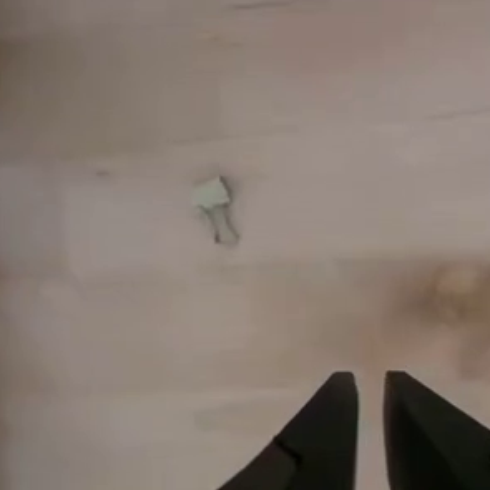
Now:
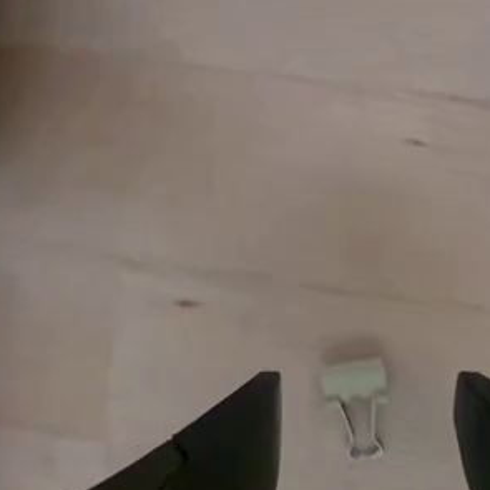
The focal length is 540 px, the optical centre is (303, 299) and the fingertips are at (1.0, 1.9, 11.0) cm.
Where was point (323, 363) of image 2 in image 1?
[192, 186]
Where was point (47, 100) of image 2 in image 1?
[1, 72]
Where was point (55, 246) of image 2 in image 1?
[20, 160]
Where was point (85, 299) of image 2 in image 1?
[43, 188]
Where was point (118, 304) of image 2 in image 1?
[62, 188]
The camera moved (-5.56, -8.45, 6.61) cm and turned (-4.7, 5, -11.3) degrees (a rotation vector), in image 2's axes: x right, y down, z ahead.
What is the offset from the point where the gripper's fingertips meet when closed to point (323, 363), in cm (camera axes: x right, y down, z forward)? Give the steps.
Same point in image 1: (192, 186)
Lens distortion: small
Without the rotation = (192, 186) rotated by (4.7, -5, 11.3) degrees = (169, 111)
Shift in y = 111 − 363 = -252 px
Pixels from centre = 111 − 299 = -188 px
Depth = (focal length × move down − pixels from centre × move ahead) / shift = (540 × (-8.45) − (-188) × 6.61) / (-252) = (-4563 − (-1242.68)) / (-252) = -3320.32 / (-252) = 13.2 cm
Right of the camera = (x − centre x) × depth / focal length = (323 − 303) × 13.2 / 540 = 0.5 cm
Down from the camera = (y − centre y) × depth / focal length = (363 − 299) × 13.2 / 540 = 1.6 cm
Offset = (right, down, depth) − fingertips = (0.5, 1.6, 13.2) − (1.0, 1.9, 11.0) = (-0.5, -0.3, 2.2) cm
Would the fingertips close on that exact spot? no
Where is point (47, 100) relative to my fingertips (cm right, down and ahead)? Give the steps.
Same point in image 1: (1, 72)
Lens distortion: small
Without the rotation = (1, 72) rotated by (4.7, -5, 11.3) degrees = (-18, -62)
Shift in y = -62 − 100 = -162 px
Pixels from centre = -62 − 299 = -361 px
Depth = (focal length × move down − pixels from centre × move ahead) / shift = (540 × (-8.45) − (-361) × 6.61) / (-162) = (-4563 − (-2386.21)) / (-162) = -2176.79 / (-162) = 13.4 cm
Right of the camera = (x − centre x) × depth / focal length = (47 − 303) × 13.4 / 540 = -6.4 cm
Down from the camera = (y − centre y) × depth / focal length = (100 − 299) × 13.4 / 540 = -4.9 cm
Offset = (right, down, depth) − fingertips = (-6.4, -4.9, 13.4) − (1.0, 1.9, 11.0) = (-7.4, -6.8, 2.4) cm
Would the fingertips close on that exact spot? no
